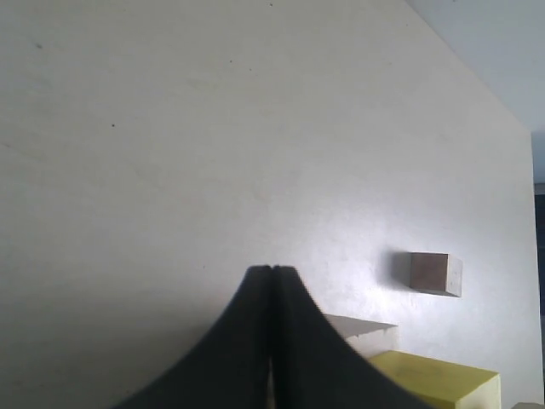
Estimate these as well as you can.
Prompt: From the camera, how far is the yellow cube at column 443, row 383? I need it in cm. No need to be exact.
Response: 19 centimeters

Prompt: How far off is the small cube at column 435, row 273 from whoever took this picture? I need it in cm. No need to be exact.
Response: 44 centimeters

Prompt: Camera-to-spot at pixel column 301, row 371 range? I need it in cm. No need to be exact.
Response: 7 centimeters

Prompt: Tell me how far into the scene the spot at pixel column 303, row 91 sits, measured from the camera. I need it in cm. No need to be exact.
Response: 35 centimeters

